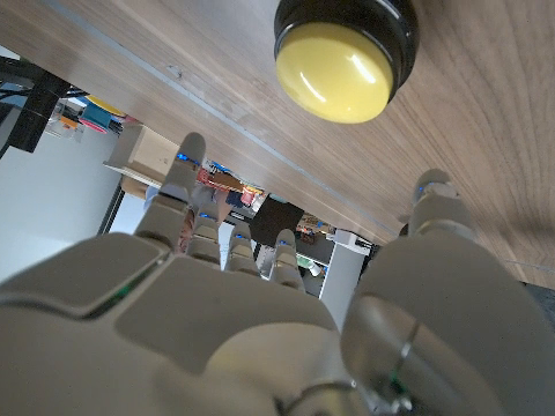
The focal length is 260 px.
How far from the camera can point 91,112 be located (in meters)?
0.779

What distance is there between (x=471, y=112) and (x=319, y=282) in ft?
7.819

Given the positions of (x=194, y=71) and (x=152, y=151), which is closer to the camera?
(x=194, y=71)

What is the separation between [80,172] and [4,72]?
1675 mm

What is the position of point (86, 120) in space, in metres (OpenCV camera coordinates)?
(-0.534, -0.226, 0.778)

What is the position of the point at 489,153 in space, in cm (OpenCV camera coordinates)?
(18.2, -4.3, 20.4)

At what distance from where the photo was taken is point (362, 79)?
136mm

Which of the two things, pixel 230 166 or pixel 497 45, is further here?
pixel 230 166

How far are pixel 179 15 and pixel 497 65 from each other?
0.704ft

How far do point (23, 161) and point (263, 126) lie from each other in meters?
2.149

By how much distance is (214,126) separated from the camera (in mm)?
397

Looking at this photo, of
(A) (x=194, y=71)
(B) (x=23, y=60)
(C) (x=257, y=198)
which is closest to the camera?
(A) (x=194, y=71)

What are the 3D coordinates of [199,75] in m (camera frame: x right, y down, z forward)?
(-0.078, -0.125, 0.274)

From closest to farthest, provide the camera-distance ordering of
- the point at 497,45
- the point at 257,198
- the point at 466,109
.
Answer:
the point at 497,45
the point at 466,109
the point at 257,198

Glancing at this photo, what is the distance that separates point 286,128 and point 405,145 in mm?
136

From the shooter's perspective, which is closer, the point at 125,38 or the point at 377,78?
the point at 377,78

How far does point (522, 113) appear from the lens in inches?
6.11

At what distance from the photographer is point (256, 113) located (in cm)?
30.4

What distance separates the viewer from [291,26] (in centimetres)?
13.7

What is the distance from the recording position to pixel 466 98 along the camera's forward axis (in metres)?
0.163

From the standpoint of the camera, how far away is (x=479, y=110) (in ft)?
0.548

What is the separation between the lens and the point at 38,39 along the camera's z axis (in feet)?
1.142

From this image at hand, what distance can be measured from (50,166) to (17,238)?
0.461 metres
